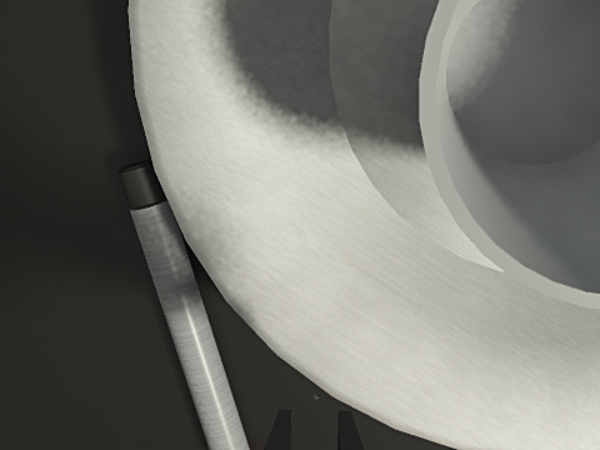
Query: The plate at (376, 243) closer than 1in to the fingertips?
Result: no
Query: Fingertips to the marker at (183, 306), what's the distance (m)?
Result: about 0.064m
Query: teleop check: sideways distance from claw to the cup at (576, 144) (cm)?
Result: right by 7.3cm
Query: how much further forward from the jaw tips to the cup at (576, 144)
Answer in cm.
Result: about 5.1cm
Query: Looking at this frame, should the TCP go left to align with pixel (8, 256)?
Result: yes
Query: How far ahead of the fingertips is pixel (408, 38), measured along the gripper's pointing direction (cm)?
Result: about 5.6cm
